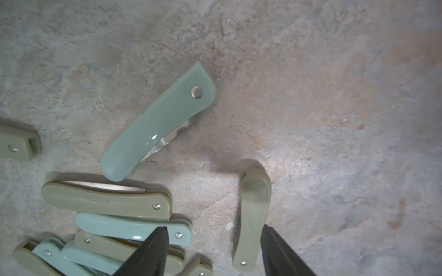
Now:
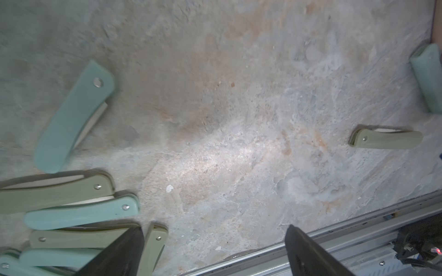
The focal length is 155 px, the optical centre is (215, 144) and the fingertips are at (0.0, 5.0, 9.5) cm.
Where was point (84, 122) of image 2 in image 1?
[164, 135]
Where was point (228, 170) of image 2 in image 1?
[307, 225]
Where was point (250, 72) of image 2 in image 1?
[393, 115]
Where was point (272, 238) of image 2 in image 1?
out of view
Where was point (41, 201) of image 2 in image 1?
[95, 205]
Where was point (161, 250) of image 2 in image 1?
out of view
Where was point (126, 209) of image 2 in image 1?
[179, 237]
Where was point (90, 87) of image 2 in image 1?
[185, 96]
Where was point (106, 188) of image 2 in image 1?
[165, 211]
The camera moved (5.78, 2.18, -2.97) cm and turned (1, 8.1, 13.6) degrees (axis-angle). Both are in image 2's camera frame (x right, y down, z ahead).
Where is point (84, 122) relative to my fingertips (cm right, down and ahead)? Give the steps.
Same point in image 1: (164, 135)
Lens distortion: small
With the camera's turn undone = (164, 135) rotated by (-1, -8.1, -13.6) degrees = (138, 153)
Disparity in x = 138 − 84 = 54 px
Pixels from centre = 138 − 215 = -77 px
Depth = (focal length × move right − pixels from centre × move ahead) / disparity = (155 × 5.78 − (-77) × (-2.97)) / 54 = (895.9 − 228.69) / 54 = 667.21 / 54 = 12.4 cm
Right of the camera ≈ -10.5 cm
Down from the camera ≈ -1.6 cm
Offset = (right, down, depth) − fingertips = (-10.5, -1.6, 12.4) − (0.0, 5.0, 9.5) = (-10.5, -6.6, 2.9) cm
Between the fingers? no
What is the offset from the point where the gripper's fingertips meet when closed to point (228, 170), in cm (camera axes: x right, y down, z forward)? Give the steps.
Same point in image 1: (307, 225)
Lens distortion: small
With the camera's turn undone = (307, 225) rotated by (-1, -8.1, -13.6) degrees = (295, 202)
Disparity in x = 295 − 228 = 67 px
Pixels from centre = 295 − 215 = 80 px
Depth = (focal length × move right − pixels from centre × move ahead) / disparity = (155 × 5.78 − 80 × (-2.97)) / 67 = (895.9 − (-237.6)) / 67 = 1133.5 / 67 = 16.9 cm
Right of the camera = (x − centre x) × depth / focal length = (228 − 215) × 16.9 / 155 = 1.4 cm
Down from the camera = (y − centre y) × depth / focal length = (170 − 144) × 16.9 / 155 = 2.8 cm
Offset = (right, down, depth) − fingertips = (1.4, 2.8, 16.9) − (0.0, 5.0, 9.5) = (1.4, -2.2, 7.4) cm
Between the fingers? no
